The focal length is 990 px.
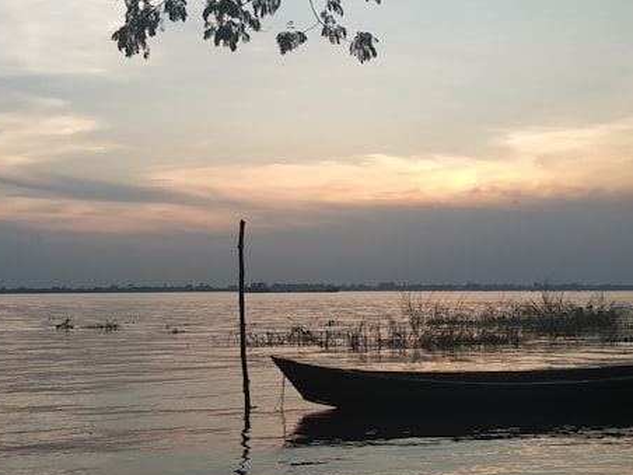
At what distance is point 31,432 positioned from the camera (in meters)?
19.0

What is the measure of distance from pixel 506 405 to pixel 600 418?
2036 mm

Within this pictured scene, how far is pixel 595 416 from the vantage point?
20137 mm

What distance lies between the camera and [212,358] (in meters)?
39.8

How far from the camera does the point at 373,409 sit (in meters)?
20.4

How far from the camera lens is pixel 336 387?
20.3m

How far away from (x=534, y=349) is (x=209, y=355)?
1319 centimetres

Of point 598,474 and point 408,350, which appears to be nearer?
point 598,474

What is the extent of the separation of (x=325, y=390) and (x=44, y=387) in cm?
1089

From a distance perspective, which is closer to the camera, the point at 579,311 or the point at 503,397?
the point at 503,397

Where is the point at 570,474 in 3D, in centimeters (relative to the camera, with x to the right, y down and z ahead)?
(365, 342, 1457)

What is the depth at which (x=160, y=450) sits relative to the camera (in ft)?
54.9

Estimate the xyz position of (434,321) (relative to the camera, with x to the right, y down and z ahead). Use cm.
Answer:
(629, 451, 5365)

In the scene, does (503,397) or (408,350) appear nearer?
(503,397)

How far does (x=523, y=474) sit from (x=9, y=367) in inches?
978

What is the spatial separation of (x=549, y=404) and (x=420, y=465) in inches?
212

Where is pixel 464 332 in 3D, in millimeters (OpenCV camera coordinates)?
(6934, 4503, 47369)

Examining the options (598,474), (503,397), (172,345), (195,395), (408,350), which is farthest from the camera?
(172,345)

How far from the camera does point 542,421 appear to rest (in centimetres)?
1971

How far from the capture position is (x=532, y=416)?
19.8 meters

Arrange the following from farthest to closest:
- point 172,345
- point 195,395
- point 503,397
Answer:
point 172,345, point 195,395, point 503,397

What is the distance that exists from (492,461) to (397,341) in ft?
94.6

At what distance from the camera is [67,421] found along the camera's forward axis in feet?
67.8
